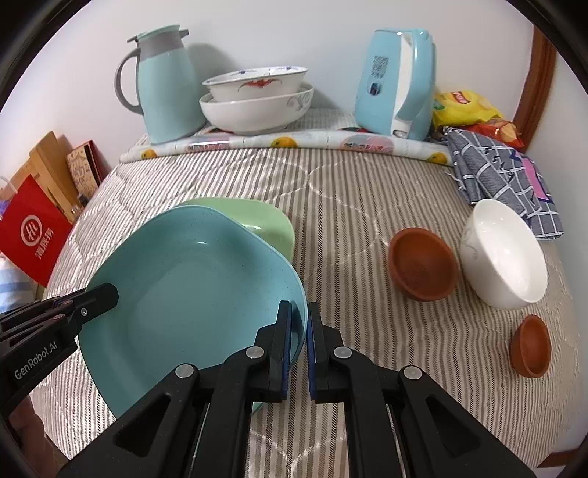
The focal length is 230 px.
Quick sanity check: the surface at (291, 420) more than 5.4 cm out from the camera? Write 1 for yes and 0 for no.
1
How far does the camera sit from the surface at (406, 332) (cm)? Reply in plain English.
16.9 cm.
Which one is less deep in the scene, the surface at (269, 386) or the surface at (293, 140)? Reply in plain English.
Closer: the surface at (269, 386)
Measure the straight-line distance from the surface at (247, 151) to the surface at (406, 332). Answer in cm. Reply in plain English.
That's roughly 31.6 cm.
